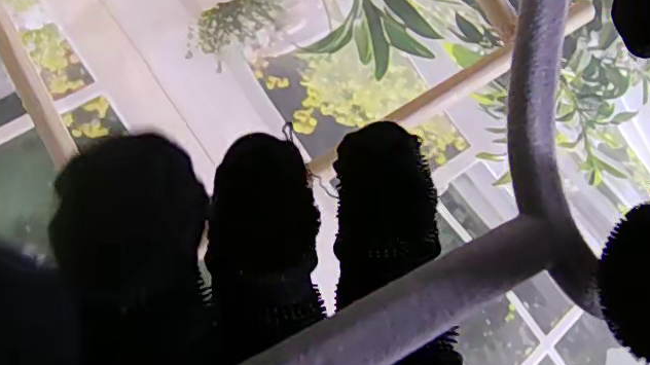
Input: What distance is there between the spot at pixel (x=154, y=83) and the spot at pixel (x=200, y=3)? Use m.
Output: Around 0.097 m, point to point.
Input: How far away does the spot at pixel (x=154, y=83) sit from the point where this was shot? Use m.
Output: 0.476 m, roughly.
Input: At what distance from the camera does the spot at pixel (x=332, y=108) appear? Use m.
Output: It's roughly 0.540 m from the lens.
